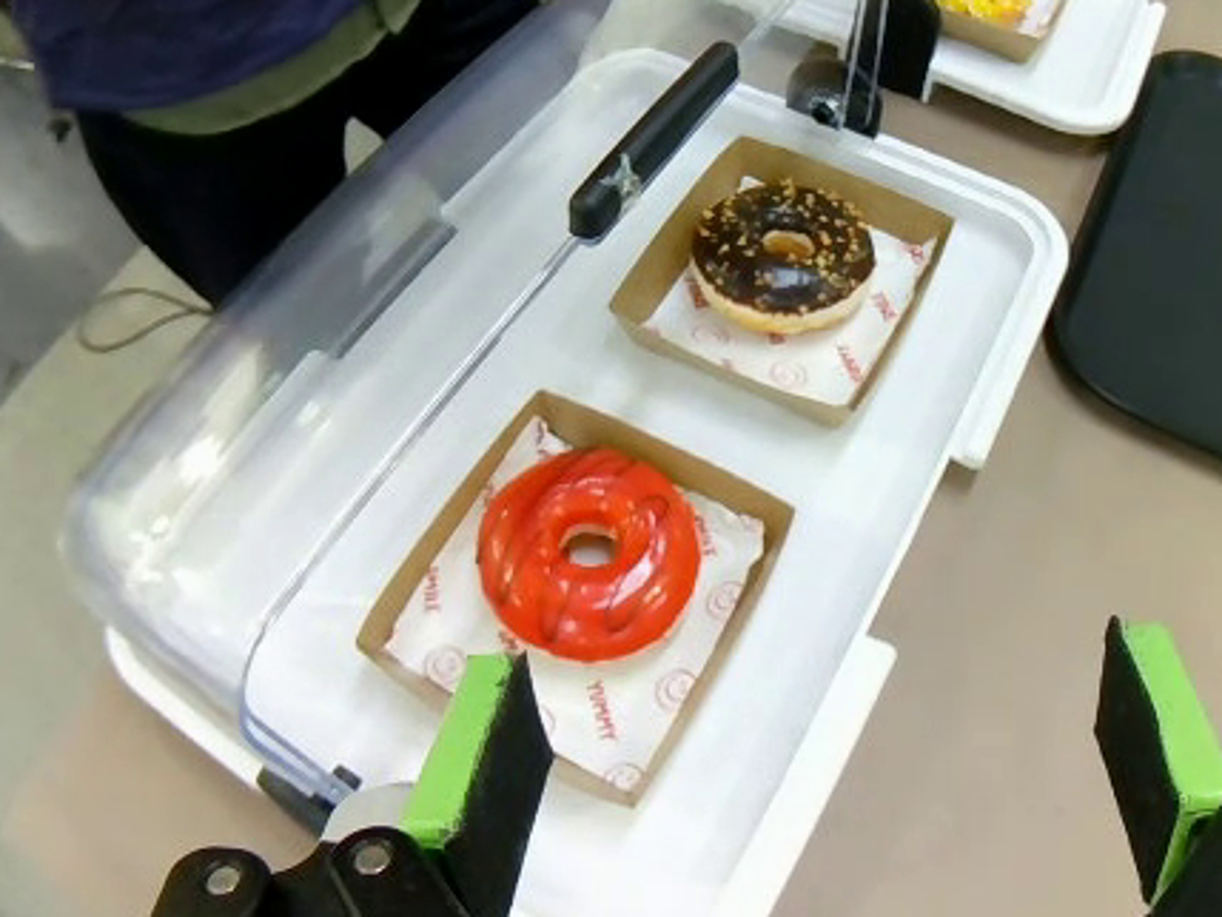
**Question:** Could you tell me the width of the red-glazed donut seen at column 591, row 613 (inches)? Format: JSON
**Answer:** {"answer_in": 3.6}

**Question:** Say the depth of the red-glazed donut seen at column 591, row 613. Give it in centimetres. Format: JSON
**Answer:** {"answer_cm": 39.7}

